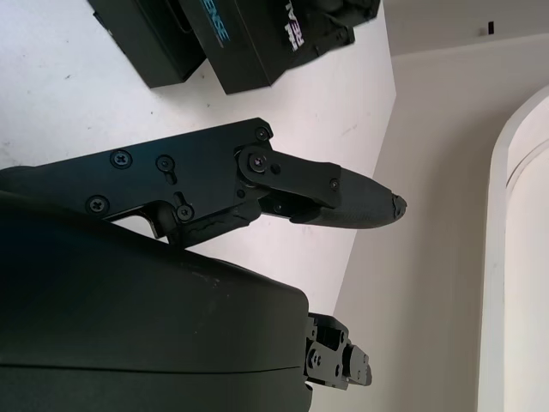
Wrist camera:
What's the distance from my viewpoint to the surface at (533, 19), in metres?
Around 1.472 metres

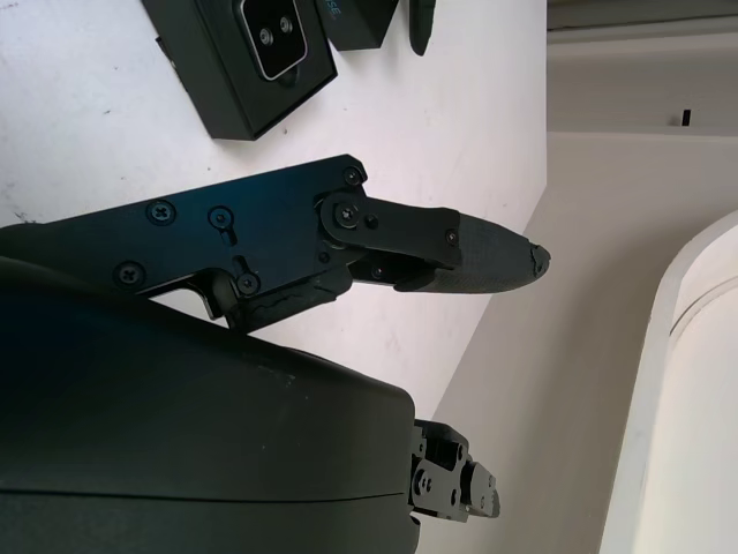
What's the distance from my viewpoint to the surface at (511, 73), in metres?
Around 0.690 metres

